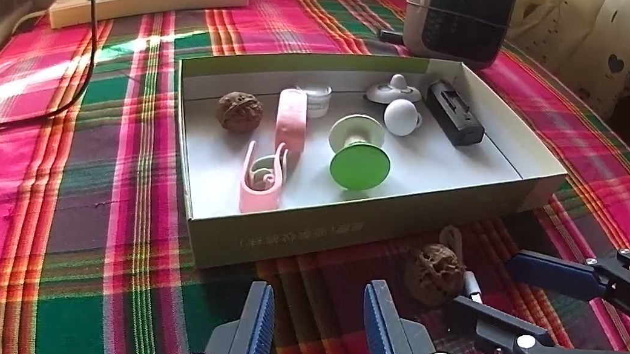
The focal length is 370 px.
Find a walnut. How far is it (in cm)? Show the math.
Location: (238, 109)
Opposite edges: (216, 107), (261, 118)
Apparent span = √((261 − 216)² + (118 − 107)²) = 46 px
Physical span ≈ 2.9 cm
Depth = focal length × physical span ÷ apparent span = 370 × 2.9 ÷ 46 = 23.3 cm
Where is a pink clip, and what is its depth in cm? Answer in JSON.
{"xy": [261, 180], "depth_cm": 19.6}
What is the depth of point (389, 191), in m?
0.22
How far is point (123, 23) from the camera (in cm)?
34.8
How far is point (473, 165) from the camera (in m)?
0.26
